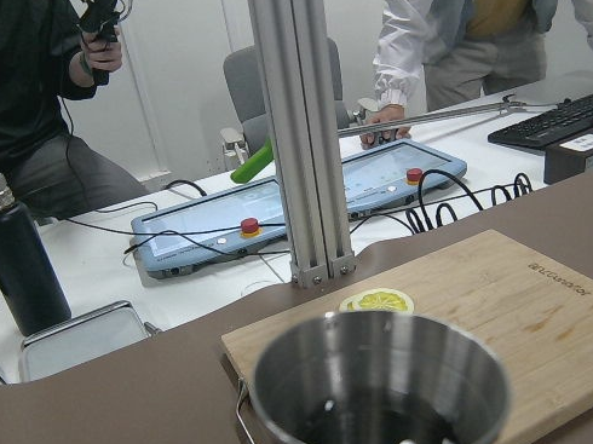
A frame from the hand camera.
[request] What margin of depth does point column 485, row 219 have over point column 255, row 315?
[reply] 10.9 cm.
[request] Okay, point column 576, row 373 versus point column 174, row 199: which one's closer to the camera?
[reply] Point column 576, row 373.
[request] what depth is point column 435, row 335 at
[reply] 23.3 cm.
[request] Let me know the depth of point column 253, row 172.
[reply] 110.0 cm.
